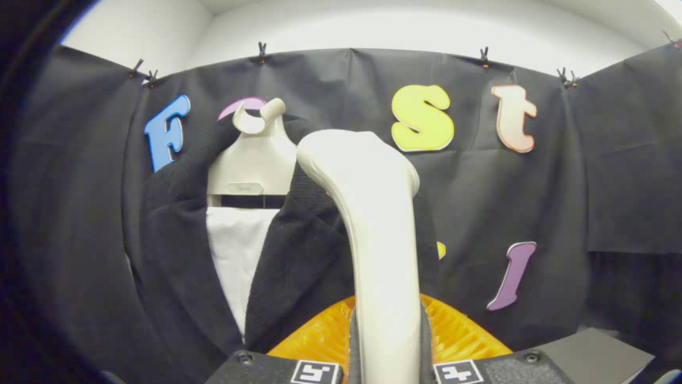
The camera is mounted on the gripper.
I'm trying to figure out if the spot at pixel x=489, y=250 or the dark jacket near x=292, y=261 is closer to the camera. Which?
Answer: dark jacket near x=292, y=261
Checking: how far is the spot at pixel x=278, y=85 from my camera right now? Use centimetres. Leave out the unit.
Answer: 76.4
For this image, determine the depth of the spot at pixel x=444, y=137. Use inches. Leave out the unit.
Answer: 26.7
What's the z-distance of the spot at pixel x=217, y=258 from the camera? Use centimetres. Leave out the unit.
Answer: 25.9
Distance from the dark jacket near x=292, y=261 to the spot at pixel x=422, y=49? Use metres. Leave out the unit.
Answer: 0.862
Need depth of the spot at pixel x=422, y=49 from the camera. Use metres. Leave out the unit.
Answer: 0.729
